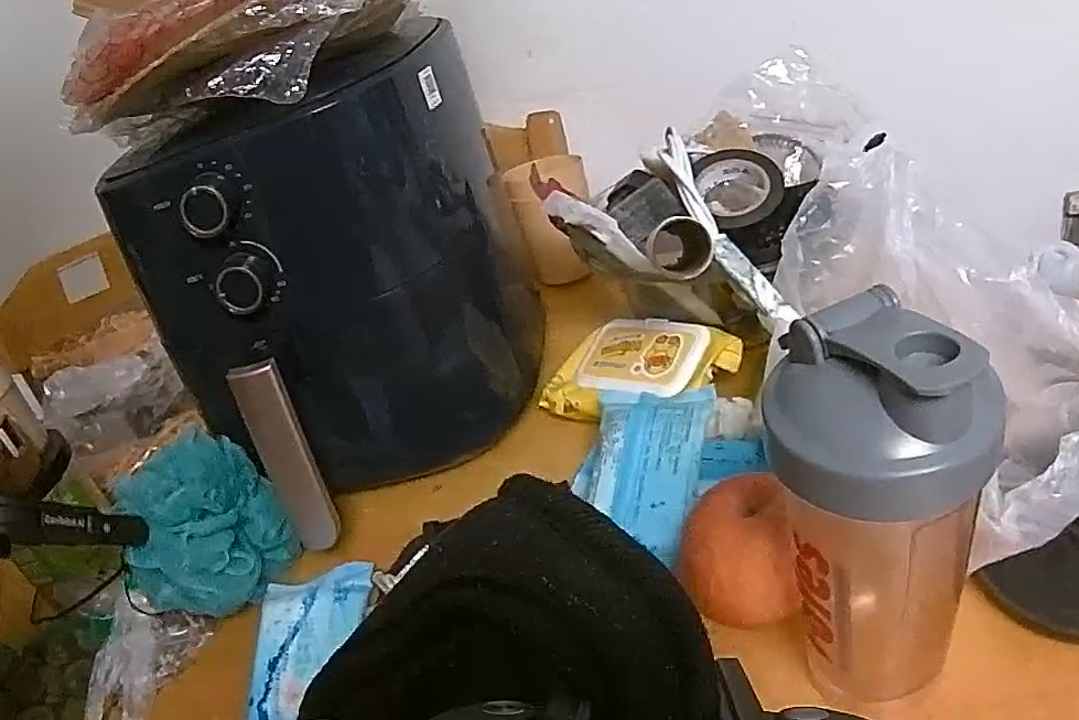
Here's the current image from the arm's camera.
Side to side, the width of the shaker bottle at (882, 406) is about 0.07 metres.
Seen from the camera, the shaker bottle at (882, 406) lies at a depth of 0.26 metres.
